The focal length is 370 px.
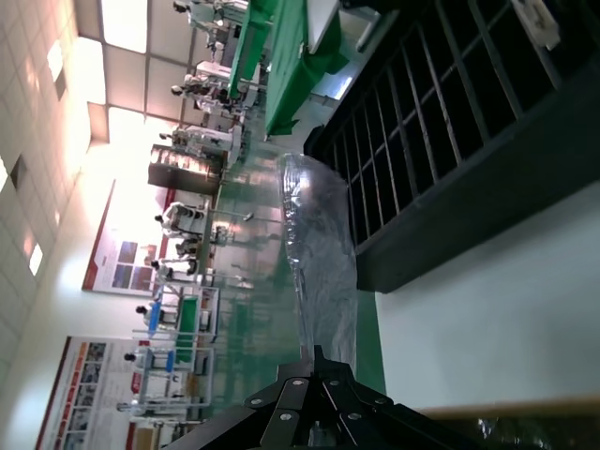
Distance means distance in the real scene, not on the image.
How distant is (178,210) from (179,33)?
386.6 centimetres

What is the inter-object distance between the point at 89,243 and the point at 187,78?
13.594 feet

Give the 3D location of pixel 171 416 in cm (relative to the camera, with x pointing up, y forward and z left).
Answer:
(-333.5, 628.8, 217.9)

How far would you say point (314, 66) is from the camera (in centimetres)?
162.8

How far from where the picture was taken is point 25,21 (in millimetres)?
5258

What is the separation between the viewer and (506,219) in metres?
0.45

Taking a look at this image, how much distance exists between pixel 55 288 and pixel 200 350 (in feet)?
10.55

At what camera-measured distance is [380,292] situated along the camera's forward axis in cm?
69.5

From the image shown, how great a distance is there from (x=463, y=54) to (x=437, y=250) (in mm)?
260

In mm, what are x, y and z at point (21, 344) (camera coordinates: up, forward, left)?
(-2214, 6640, 5046)

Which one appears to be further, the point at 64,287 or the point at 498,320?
the point at 64,287

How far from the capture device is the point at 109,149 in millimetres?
8619

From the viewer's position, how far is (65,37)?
6.47 meters

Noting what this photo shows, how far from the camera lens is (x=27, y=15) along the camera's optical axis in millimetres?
5287

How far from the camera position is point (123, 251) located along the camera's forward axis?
788.2 cm

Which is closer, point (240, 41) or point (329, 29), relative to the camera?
point (329, 29)

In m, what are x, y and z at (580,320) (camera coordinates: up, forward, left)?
(-0.101, 0.380, -0.296)

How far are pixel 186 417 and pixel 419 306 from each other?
688.8cm

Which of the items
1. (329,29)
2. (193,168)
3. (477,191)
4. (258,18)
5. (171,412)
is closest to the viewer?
(477,191)

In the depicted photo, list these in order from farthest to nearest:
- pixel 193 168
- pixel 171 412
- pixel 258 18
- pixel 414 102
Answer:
pixel 193 168 > pixel 171 412 > pixel 258 18 > pixel 414 102

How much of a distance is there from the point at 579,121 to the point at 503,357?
11.63 inches

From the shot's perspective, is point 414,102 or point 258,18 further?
point 258,18

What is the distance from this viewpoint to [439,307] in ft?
1.87
